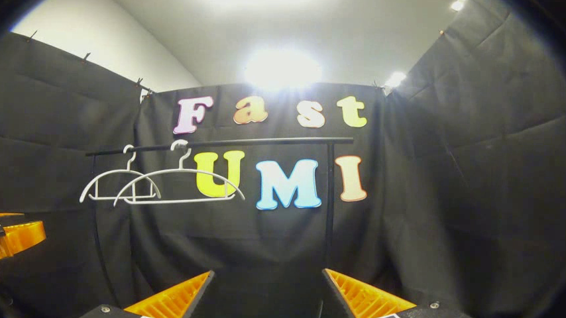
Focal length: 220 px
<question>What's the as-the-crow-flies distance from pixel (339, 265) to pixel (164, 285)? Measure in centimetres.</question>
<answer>106.7 centimetres.</answer>
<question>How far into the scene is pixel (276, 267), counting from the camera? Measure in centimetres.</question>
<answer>97.4 centimetres.</answer>
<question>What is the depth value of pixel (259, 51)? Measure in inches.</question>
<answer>98.8 inches.</answer>
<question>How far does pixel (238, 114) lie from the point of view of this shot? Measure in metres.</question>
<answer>1.358 metres.</answer>
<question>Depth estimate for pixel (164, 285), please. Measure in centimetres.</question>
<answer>90.3 centimetres.</answer>
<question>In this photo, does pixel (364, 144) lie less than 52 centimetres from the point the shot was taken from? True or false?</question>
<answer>False.</answer>
